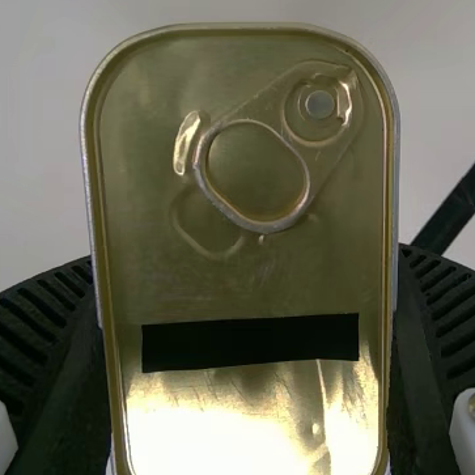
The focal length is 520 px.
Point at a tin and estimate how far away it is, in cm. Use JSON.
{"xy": [250, 407], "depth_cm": 9.6}
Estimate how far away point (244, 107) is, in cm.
9.1
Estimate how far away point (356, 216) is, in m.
0.095
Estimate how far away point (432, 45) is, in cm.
25.6
